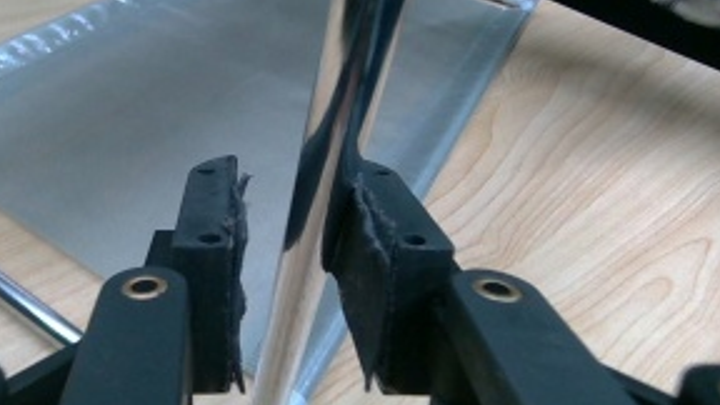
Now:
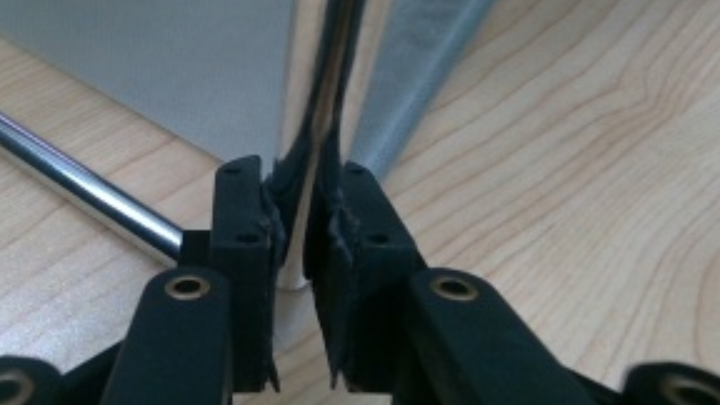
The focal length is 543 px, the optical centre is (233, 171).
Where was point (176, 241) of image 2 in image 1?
hidden
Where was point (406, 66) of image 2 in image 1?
hidden
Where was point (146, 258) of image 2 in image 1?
hidden
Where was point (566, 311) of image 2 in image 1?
hidden
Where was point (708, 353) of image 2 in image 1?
out of view
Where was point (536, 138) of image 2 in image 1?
hidden
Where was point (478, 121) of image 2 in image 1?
hidden
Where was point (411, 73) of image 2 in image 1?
hidden
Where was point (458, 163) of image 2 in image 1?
hidden
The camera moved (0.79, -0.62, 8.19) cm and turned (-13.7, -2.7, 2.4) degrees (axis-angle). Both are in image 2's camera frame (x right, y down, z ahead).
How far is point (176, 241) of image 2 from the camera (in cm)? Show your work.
Same point in image 1: hidden, so can't triangulate
Depth by eye ≈ 12.6 cm
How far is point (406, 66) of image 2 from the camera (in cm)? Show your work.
Same point in image 1: hidden, so can't triangulate
Depth by eye ≈ 17.3 cm
